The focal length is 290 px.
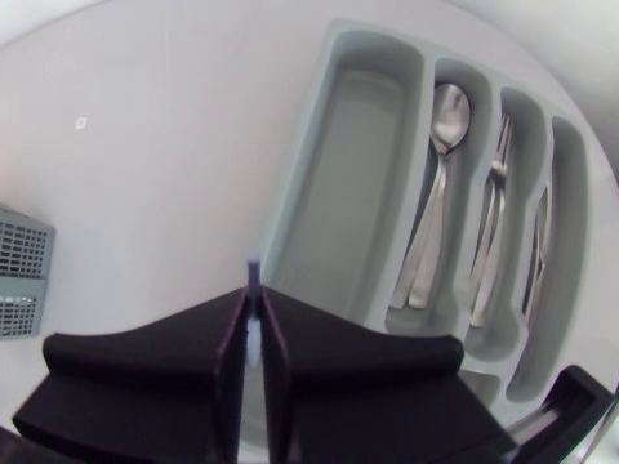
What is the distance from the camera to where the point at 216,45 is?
0.878ft

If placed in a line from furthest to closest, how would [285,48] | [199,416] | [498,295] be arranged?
[285,48]
[498,295]
[199,416]

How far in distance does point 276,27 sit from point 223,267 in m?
0.264

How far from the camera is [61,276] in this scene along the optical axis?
23.1cm

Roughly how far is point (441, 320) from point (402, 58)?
8.25 inches

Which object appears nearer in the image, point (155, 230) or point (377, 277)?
point (377, 277)

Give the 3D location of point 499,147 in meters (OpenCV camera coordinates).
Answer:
(0.183, -0.074, 0.226)

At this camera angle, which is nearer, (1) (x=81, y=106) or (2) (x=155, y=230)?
(2) (x=155, y=230)

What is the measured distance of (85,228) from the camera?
239 millimetres

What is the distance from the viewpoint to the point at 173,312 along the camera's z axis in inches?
8.91

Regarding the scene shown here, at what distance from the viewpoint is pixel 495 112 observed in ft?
0.627

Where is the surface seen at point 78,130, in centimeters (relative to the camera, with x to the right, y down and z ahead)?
(-27.6, -12.3, 25.8)

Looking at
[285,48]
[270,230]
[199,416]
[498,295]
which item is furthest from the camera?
[285,48]

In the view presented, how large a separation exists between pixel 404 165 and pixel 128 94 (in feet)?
0.987

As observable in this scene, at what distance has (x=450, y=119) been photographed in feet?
0.732

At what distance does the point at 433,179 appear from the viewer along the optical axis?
23.4 cm

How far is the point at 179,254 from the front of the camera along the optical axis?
234mm

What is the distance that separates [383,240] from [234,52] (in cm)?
24.5

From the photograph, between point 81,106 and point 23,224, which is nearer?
point 23,224

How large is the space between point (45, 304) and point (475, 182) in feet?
1.482

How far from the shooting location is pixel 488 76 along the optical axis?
19.2 centimetres

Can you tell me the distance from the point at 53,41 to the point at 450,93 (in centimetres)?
64.2

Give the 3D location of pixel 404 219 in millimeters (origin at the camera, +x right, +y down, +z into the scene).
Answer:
(62, -7, 183)
